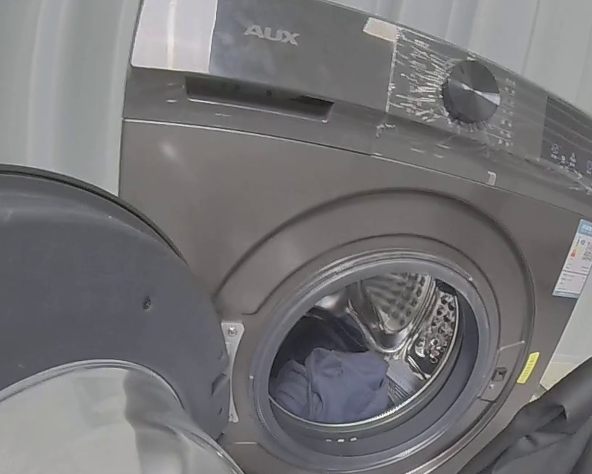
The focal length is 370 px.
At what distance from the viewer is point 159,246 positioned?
209mm

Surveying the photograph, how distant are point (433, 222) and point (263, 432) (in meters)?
0.318

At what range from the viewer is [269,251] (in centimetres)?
35.9

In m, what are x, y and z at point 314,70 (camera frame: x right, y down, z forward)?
(0.013, -0.139, 0.305)

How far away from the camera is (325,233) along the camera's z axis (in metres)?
0.366

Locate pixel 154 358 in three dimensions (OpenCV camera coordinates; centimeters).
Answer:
(-9.0, 7.3, 22.0)

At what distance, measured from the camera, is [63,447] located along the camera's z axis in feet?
0.459

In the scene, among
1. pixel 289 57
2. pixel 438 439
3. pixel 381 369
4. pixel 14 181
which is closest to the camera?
pixel 14 181

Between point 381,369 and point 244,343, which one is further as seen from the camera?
point 381,369

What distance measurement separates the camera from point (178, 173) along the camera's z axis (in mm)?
318

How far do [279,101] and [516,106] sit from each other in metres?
0.245

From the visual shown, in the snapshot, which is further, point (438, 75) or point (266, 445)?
point (266, 445)

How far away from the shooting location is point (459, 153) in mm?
351

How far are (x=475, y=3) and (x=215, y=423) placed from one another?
1.075m

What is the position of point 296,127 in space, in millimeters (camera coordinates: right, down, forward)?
(-1, -95, 322)

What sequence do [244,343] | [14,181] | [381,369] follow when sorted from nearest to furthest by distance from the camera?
1. [14,181]
2. [244,343]
3. [381,369]

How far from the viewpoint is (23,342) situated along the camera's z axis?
12.7cm

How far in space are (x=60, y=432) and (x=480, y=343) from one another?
466 millimetres

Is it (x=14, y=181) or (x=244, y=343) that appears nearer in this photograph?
(x=14, y=181)

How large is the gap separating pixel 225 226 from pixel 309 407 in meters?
0.411

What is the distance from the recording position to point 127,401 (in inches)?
7.25

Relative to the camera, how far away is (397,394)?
602 millimetres
